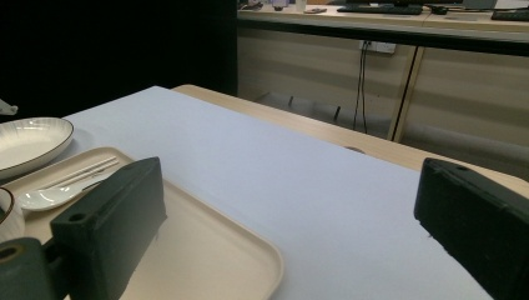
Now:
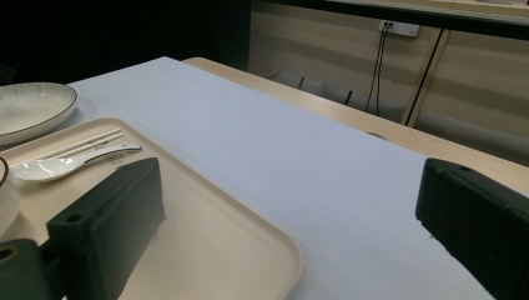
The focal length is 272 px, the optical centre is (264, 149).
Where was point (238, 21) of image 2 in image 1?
[226, 48]
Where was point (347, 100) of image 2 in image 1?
[336, 116]
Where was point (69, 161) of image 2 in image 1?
[68, 190]
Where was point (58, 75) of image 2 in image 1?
[53, 108]
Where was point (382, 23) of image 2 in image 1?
[361, 42]
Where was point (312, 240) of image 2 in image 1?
[293, 248]
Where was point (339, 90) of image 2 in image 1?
[328, 106]
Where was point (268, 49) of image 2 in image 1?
[257, 71]
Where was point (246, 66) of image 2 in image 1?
[235, 91]
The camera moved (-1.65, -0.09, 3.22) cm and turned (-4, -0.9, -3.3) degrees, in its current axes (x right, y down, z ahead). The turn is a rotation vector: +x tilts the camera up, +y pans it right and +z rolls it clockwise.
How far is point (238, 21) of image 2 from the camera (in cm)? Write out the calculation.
Same point in image 1: (226, 48)
Lens distortion: small
Without the rotation = (226, 48) rotated by (4, 0.9, 3.3) degrees = (236, 24)
Shift in y = 24 − 21 = 3 px, too small to triangulate
Estimated depth ≈ 135.8 cm
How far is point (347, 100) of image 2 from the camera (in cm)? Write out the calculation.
Same point in image 1: (336, 116)
Lens distortion: small
Without the rotation = (336, 116) rotated by (4, 0.9, 3.3) degrees = (344, 101)
Shift in x = 344 − 347 = -3 px, too small to triangulate
Estimated depth ≈ 166.0 cm
